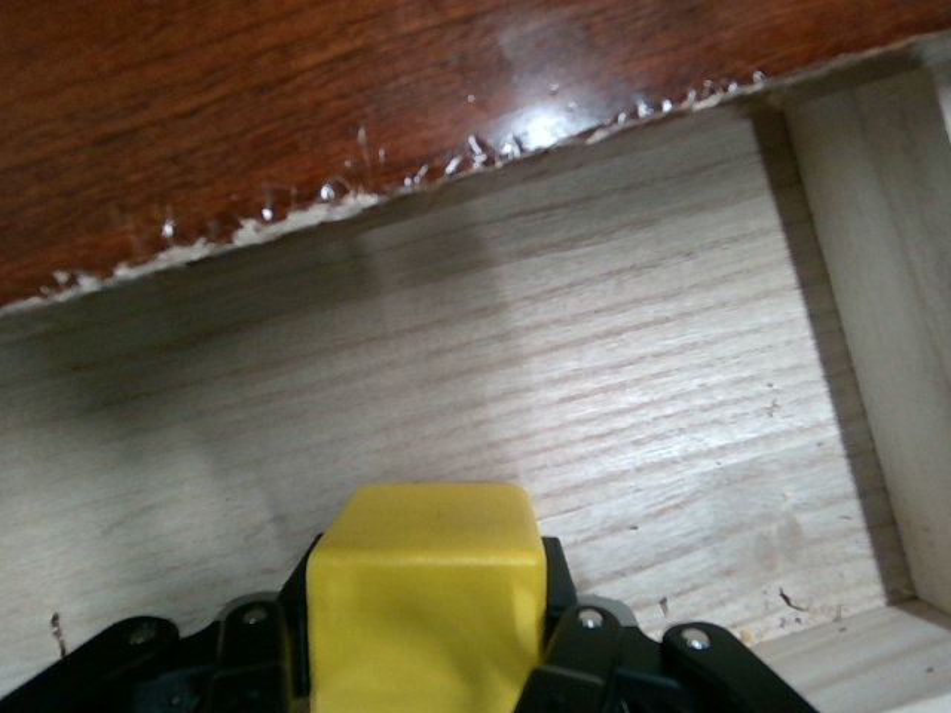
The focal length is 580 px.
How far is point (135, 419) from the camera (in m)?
0.166
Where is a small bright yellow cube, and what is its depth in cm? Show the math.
Location: (427, 572)
Edges: (308, 598), (544, 598)
Apparent span = 544 - 308 = 236 px
Real span ≈ 4.6 cm
Distance from the camera = focal length · real span / apparent span = 580 · 4.6 / 236 = 11.3 cm
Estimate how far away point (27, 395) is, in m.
0.165
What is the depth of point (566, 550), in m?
0.169
